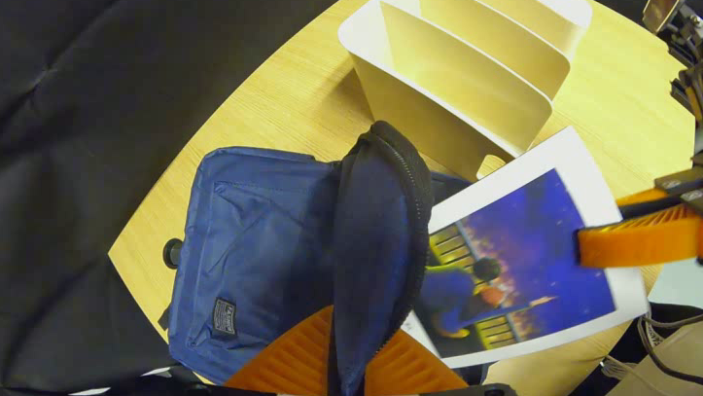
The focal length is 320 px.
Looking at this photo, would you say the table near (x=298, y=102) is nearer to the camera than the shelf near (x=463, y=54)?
No.
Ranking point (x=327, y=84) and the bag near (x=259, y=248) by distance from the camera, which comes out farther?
That would be point (x=327, y=84).
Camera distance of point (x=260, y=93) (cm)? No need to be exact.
About 50 cm.
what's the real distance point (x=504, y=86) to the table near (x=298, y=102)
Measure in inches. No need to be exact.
My estimate is 13 in.
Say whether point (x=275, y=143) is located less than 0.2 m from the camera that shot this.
No.
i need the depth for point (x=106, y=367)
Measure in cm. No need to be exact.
The depth is 42 cm.
